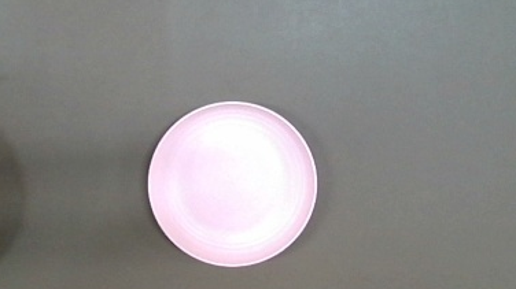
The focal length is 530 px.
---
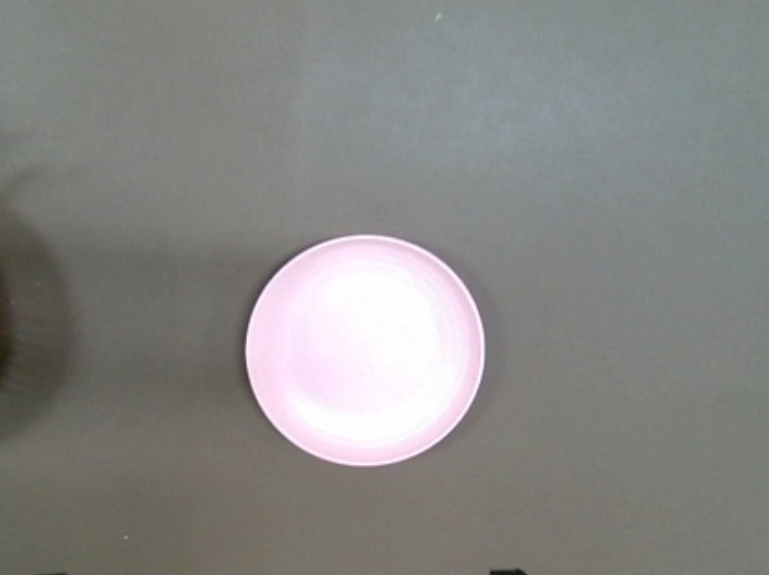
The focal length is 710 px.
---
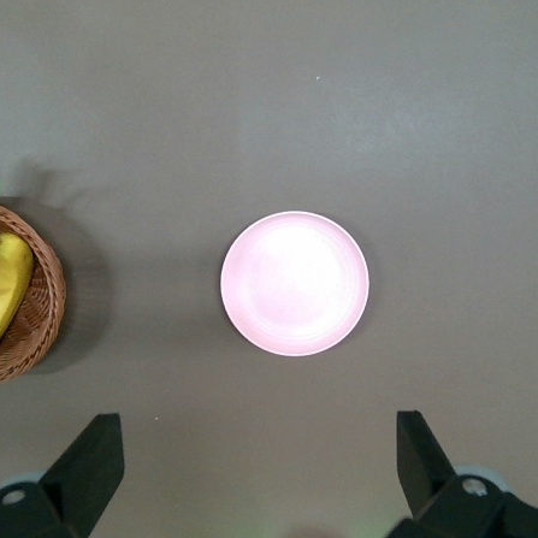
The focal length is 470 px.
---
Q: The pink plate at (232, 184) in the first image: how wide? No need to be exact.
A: 20 cm
